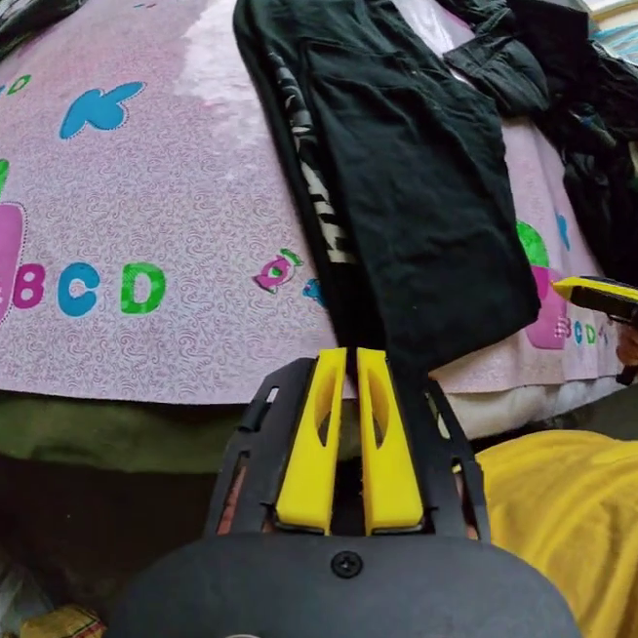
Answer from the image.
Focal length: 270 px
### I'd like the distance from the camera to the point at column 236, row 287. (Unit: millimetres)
Approx. 193 millimetres

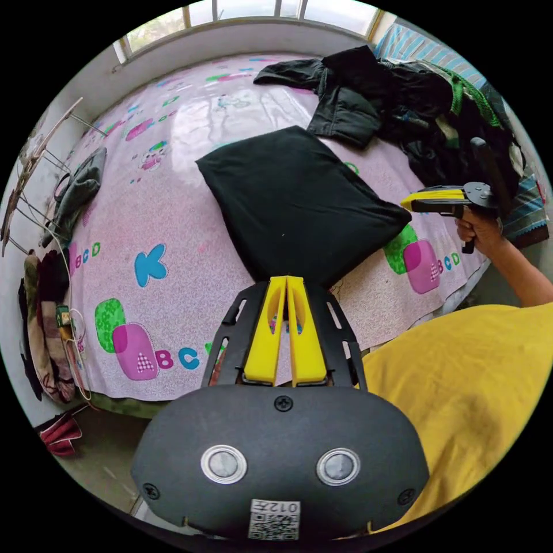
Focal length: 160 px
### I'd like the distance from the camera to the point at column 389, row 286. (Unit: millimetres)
Approx. 265 millimetres

